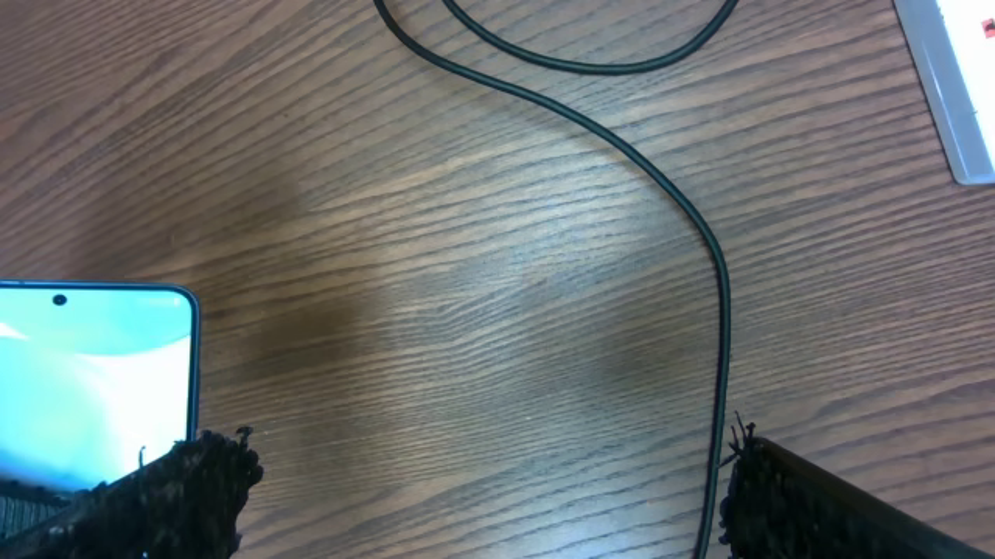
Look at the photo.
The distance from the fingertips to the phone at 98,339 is 14 cm.
